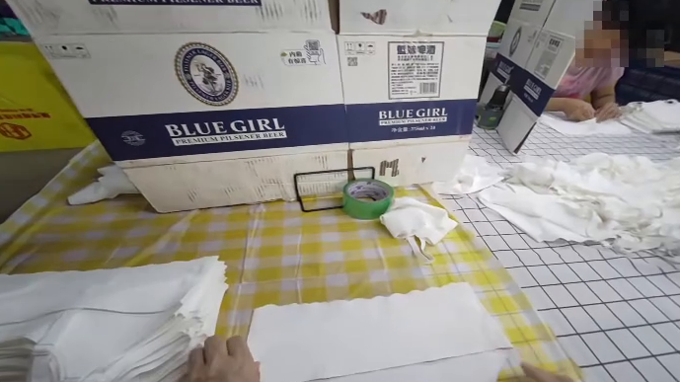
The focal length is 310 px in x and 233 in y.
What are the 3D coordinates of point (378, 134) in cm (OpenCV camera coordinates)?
(7.2, -13.1, 57.8)

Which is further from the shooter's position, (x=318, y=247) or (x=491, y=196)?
(x=491, y=196)

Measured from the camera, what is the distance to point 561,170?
0.625 metres

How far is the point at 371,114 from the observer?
559mm

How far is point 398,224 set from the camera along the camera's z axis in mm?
531

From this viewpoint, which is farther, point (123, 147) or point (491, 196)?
point (491, 196)

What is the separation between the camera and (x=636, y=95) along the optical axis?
5.849 ft

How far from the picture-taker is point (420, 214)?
53.8 centimetres

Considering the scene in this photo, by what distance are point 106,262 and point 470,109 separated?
0.685 m

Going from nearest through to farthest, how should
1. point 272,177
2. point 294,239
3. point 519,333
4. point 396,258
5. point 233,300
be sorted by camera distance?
point 519,333 → point 233,300 → point 396,258 → point 294,239 → point 272,177

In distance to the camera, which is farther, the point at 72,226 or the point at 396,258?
the point at 72,226

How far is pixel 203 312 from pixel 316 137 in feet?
1.262

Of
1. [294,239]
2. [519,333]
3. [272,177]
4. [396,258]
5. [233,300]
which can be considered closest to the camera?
[519,333]

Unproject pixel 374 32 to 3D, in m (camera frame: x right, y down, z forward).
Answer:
(0.053, -0.298, 0.492)

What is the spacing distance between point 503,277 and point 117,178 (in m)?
0.737

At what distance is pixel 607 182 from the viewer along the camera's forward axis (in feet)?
1.997

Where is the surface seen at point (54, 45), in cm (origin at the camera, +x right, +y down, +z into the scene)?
(-33.6, -22.6, 45.9)

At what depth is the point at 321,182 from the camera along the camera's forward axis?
627 mm

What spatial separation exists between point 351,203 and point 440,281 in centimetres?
25.0

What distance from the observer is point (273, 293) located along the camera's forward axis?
1.421ft

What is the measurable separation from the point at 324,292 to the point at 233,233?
230mm

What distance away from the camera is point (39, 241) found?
56.0cm

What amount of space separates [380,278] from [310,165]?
0.295 metres
